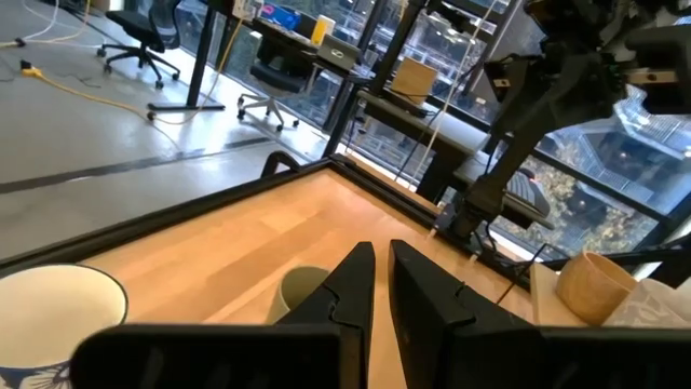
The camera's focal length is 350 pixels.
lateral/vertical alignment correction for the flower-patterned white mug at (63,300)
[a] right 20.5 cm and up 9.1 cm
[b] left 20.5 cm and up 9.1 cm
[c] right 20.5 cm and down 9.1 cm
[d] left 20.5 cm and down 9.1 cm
d
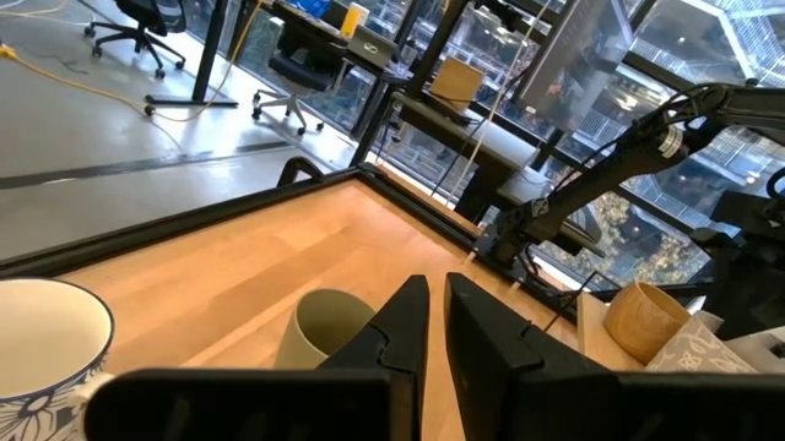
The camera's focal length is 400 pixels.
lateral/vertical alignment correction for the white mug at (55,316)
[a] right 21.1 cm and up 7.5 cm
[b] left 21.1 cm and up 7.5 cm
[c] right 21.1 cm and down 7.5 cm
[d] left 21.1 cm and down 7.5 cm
d
